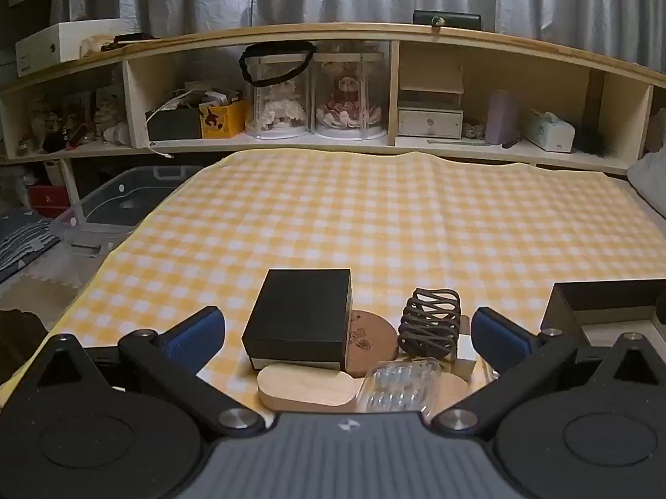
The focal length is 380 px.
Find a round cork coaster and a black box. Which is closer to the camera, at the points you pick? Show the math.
Round cork coaster: at (372, 337), depth: about 39.5 cm
Black box: at (299, 315), depth: about 35.5 cm
Depths: 35.5 < 39.5
Answer: black box
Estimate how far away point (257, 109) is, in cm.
89.4
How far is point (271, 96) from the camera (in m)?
0.891
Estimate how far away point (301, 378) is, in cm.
32.2
